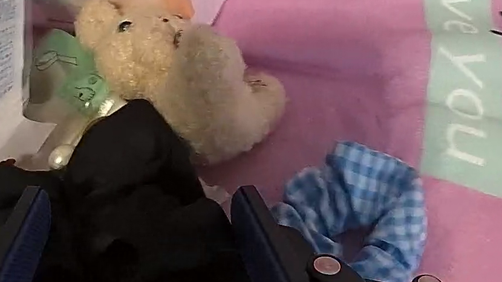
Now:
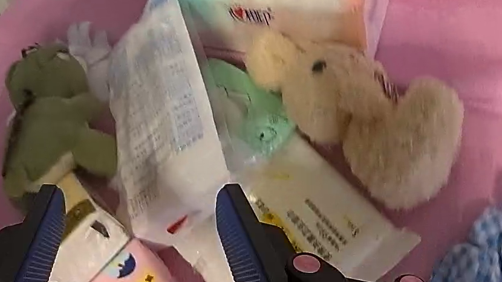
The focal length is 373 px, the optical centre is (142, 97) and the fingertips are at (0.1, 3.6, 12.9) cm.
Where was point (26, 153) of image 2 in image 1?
out of view
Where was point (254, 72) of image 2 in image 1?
[81, 37]
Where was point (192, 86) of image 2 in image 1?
[13, 46]
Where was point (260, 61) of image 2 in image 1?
[85, 26]
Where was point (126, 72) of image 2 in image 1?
out of view
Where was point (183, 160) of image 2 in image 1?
out of view
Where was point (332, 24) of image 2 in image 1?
out of view
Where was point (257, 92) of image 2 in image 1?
[83, 56]
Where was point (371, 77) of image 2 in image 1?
[166, 31]
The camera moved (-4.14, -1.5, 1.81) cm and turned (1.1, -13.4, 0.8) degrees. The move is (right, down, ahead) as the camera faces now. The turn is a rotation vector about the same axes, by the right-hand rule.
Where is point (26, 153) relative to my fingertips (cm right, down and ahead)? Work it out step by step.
Same point in image 1: out of view, so can't triangulate
Depth by eye ~ 19.9 cm
Right of the camera ~ -6.4 cm
Down from the camera ~ 3.1 cm
From the fingertips = (right, down, depth) - fingertips = (-6.4, 3.1, 19.9) - (0.1, 3.6, 12.9) = (-6.5, -0.5, 7.0) cm
Between the fingers? no
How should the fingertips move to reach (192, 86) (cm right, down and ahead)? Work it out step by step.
Same point in image 1: (13, 46)
Lens distortion: small
With the camera's turn undone = (13, 46) rotated by (-1.1, 13.4, -0.8) degrees = (104, 57)
Parallax in x = 104 - 192 = -88 px
Pixels from centre = 104 - 142 = -38 px
Depth = (focal length * move right - pixels from centre * move ahead) / parallax = (373 * (-4.14) - (-38) * 1.81) / (-88) = (-1544.22 - (-68.78)) / (-88) = -1475.44 / (-88) = 16.8 cm
Right of the camera = (x - centre x) * depth / focal length = (192 - 142) * 16.8 / 373 = 2.3 cm
Down from the camera = (y - centre y) * depth / focal length = (86 - 97) * 16.8 / 373 = -0.5 cm
From the fingertips = (right, down, depth) - fingertips = (2.3, -0.5, 16.8) - (0.1, 3.6, 12.9) = (2.2, -4.1, 3.9) cm
Between the fingers? no
